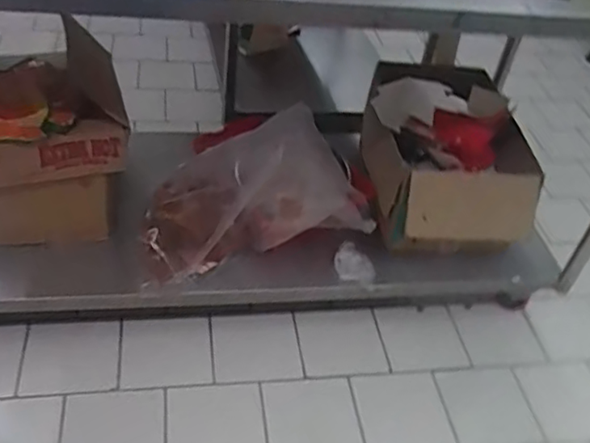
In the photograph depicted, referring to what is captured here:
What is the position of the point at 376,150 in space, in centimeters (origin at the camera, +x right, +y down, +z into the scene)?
(17.5, -15.2, 135.0)

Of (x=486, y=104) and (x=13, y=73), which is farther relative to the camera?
(x=486, y=104)

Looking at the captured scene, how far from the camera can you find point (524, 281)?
144.0cm

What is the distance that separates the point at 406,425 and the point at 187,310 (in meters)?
0.528

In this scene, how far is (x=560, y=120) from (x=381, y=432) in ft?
4.459

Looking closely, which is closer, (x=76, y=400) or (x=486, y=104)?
(x=76, y=400)

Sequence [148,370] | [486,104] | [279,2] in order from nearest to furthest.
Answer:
[279,2]
[148,370]
[486,104]

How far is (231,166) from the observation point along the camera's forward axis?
127.9 centimetres

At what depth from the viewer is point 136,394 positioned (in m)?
1.272

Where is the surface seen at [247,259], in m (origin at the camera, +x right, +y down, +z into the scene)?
(-0.099, 0.079, 1.318)

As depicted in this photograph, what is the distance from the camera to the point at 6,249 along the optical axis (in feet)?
4.169

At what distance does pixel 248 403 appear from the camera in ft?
4.247

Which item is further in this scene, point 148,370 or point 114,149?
point 148,370

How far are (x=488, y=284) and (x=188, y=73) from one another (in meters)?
1.166

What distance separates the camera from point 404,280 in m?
1.439

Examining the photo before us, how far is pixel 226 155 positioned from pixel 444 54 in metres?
0.716

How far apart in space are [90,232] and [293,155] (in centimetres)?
47.9

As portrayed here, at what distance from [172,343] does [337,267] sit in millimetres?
397

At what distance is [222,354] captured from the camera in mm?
1355

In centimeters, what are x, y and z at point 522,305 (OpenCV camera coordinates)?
(54.8, 20.4, 151.1)

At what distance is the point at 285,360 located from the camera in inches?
53.59

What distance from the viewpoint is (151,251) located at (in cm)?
129.1

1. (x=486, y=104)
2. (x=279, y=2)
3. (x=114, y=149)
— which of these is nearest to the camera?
(x=279, y=2)
